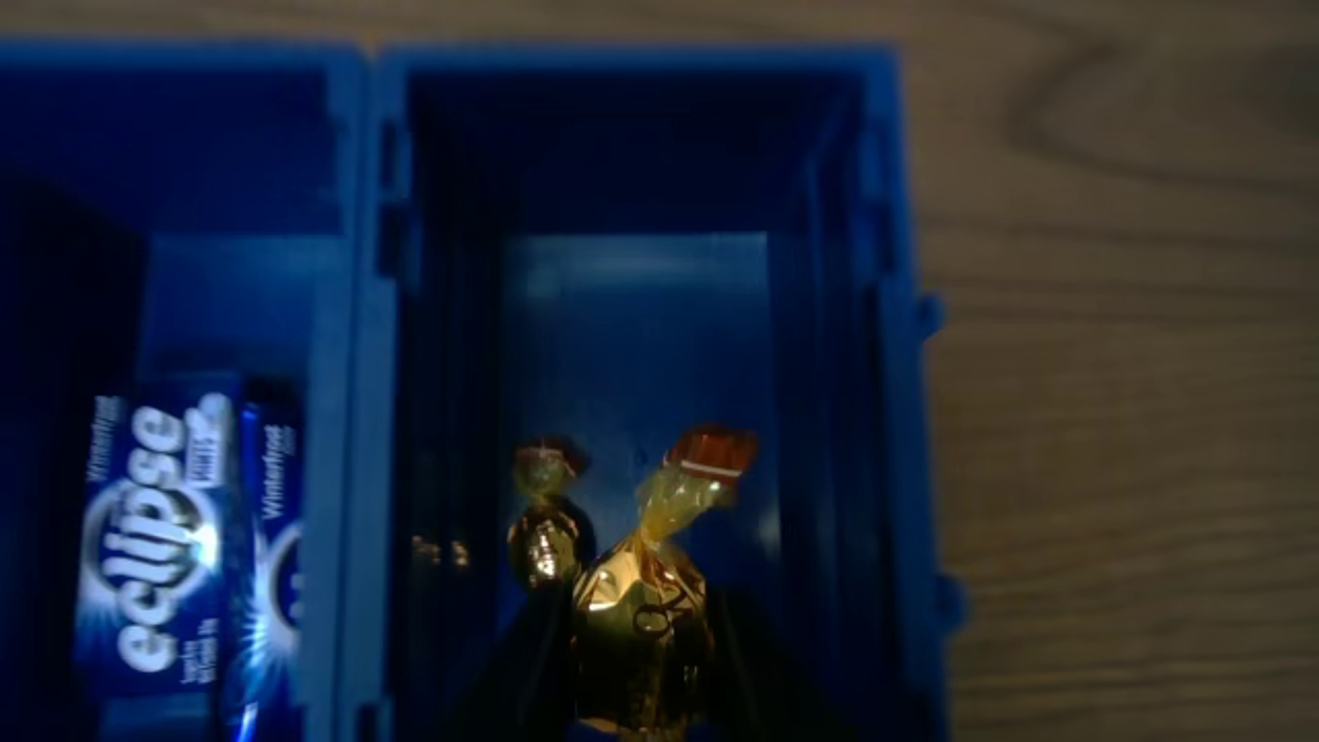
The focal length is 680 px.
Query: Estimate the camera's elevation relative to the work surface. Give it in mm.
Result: Around 196 mm.
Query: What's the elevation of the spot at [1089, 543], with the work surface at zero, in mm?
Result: Around 0 mm.
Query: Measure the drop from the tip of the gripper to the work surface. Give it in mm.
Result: Around 93 mm.
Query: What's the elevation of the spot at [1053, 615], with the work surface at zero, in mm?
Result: Around 0 mm.
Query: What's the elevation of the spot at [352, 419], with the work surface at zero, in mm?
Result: Around 79 mm.
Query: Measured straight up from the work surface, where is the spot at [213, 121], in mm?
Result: Around 60 mm.
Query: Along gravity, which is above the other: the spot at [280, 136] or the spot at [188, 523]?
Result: The spot at [280, 136].
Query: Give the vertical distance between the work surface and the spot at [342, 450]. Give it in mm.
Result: Around 80 mm.
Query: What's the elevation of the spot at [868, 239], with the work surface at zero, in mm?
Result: Around 75 mm.
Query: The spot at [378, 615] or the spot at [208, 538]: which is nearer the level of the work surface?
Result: The spot at [208, 538].
